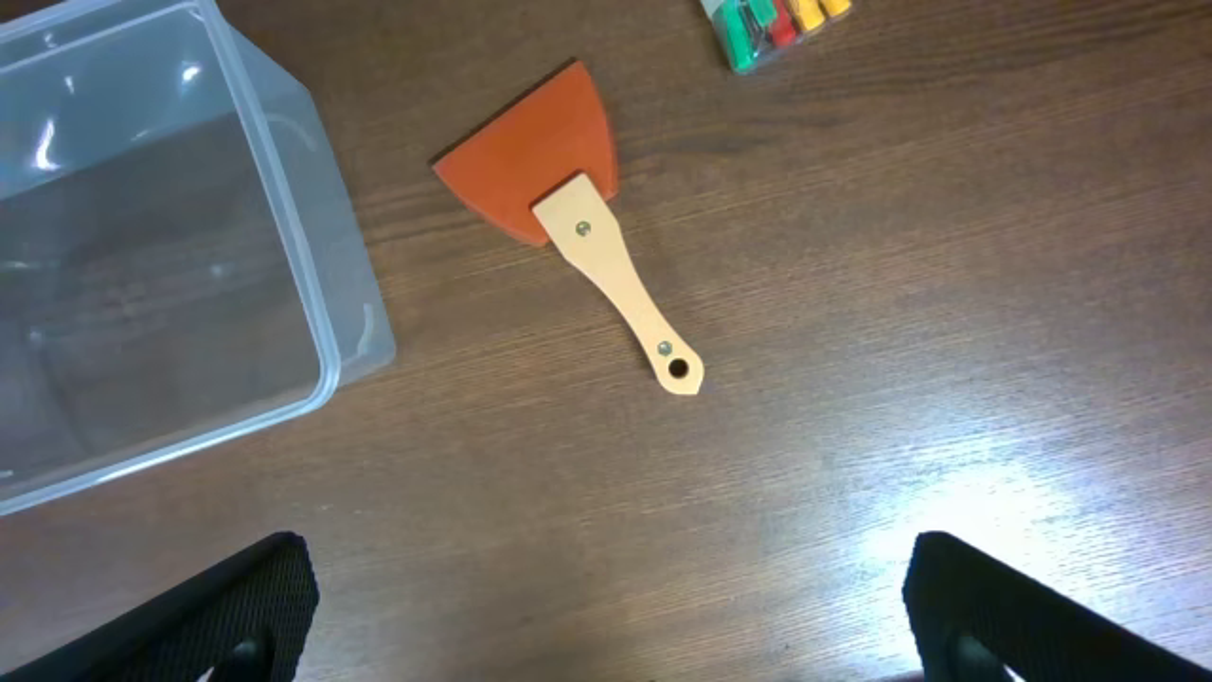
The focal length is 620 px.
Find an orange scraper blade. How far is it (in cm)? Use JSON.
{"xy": [544, 143], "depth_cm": 32.8}
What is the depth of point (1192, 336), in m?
0.326
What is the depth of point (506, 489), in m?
0.351
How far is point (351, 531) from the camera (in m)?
0.358
